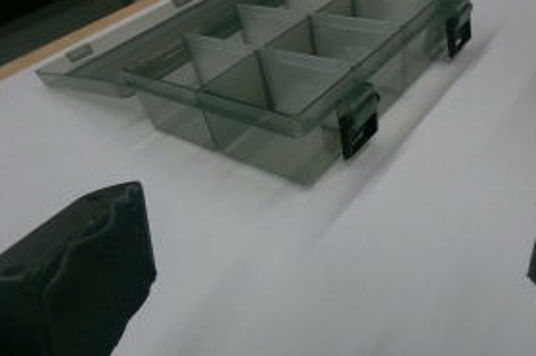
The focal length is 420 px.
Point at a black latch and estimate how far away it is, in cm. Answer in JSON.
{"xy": [358, 119], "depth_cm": 19.8}
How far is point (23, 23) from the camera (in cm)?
142.5
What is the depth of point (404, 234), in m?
0.178
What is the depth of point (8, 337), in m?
0.062
